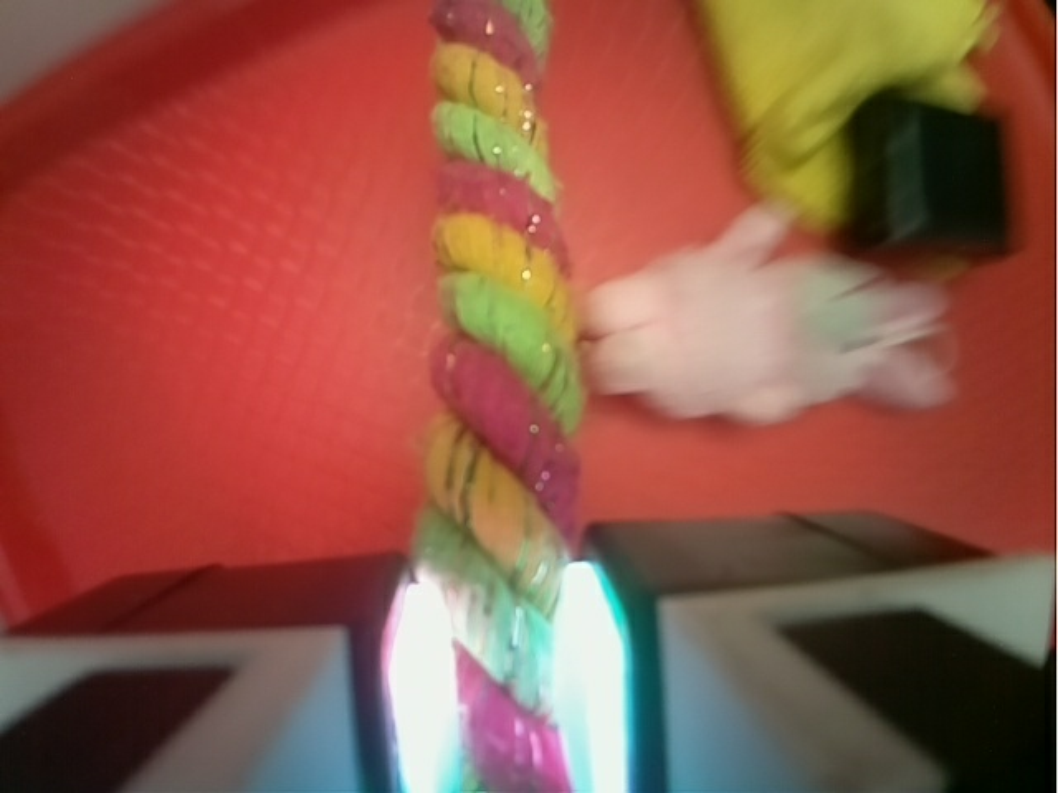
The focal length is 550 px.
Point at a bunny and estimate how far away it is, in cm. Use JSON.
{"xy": [744, 341], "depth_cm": 12.5}
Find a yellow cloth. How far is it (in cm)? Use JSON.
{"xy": [819, 81], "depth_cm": 13.8}
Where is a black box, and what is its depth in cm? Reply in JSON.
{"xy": [926, 172], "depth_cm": 13.3}
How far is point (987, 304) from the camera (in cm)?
15.9
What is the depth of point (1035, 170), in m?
0.159
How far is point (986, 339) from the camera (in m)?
0.159
